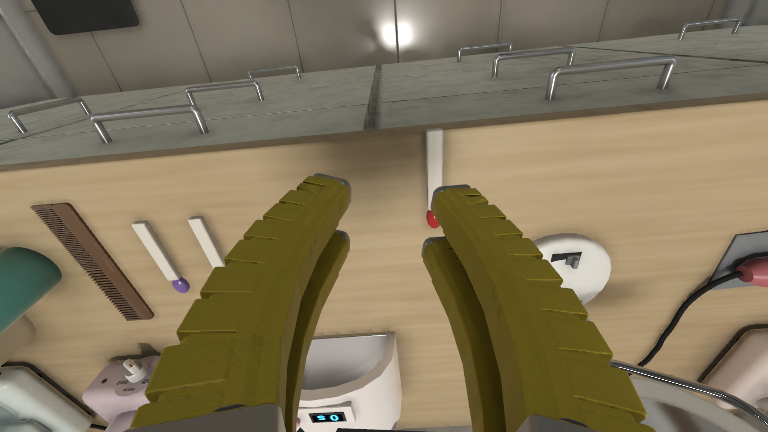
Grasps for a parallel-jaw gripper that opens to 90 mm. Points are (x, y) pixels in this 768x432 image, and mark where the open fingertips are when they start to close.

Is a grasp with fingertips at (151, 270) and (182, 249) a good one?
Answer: Yes

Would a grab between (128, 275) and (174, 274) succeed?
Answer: No

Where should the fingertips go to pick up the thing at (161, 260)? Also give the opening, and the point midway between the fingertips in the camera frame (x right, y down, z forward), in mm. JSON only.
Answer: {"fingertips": [[150, 259], [180, 257]], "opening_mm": 35, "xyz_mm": [-247, 48, 333]}

